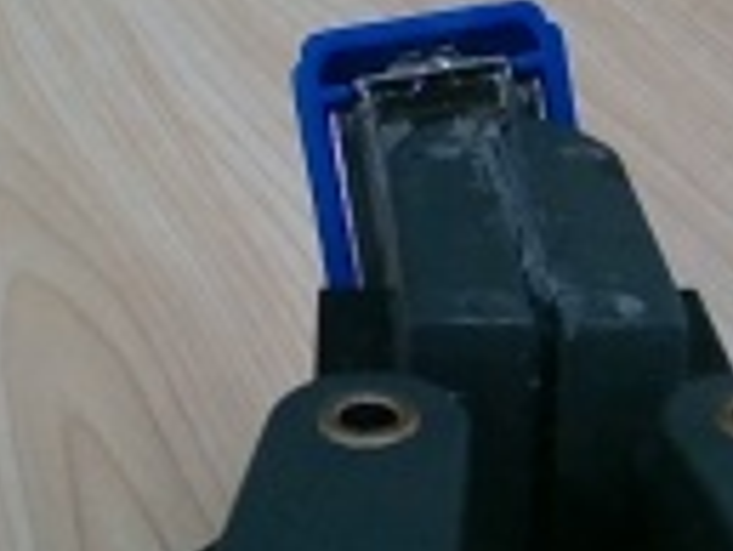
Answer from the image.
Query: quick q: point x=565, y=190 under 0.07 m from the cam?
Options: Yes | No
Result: No
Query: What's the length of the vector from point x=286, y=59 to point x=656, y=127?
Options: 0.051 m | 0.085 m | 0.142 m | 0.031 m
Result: 0.085 m
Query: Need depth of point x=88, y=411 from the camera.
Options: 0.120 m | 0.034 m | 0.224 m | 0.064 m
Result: 0.224 m
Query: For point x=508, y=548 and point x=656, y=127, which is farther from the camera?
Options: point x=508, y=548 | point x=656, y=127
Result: point x=656, y=127
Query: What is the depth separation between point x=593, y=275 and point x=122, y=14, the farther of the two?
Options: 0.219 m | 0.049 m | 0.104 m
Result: 0.219 m
